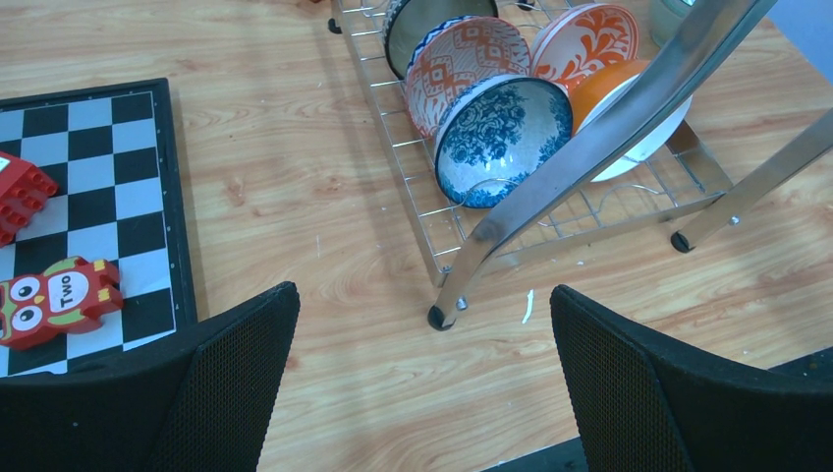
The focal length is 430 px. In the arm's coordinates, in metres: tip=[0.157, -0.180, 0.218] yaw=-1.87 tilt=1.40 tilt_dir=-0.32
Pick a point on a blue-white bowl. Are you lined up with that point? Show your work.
Blue-white bowl: pixel (507, 120)
Going straight down, the gripper lands at: (388, 397)
Gap right in the picture ≈ 0.085 m
Gap up in the picture ≈ 0.220 m
Picture right, in the arm's axes = (cos(yaw), sin(yaw)) = (cos(-1.87), sin(-1.87)) = (-0.295, -0.956)
Picture up, in the arm's axes = (-sin(yaw), cos(yaw)) = (0.956, -0.295)
Move = gap right × picture right + gap up × picture up = 0.085 × (-0.295, -0.956) + 0.220 × (0.956, -0.295) = (0.185, -0.146) m
Goal = tip + move = (0.157, -0.180) + (0.185, -0.146) = (0.342, -0.326) m
Distance to move = √(0.185² + (-0.146)²) = 0.236 m
Lined up (within 0.02 m)? 0.236 ≥ 0.02, so no
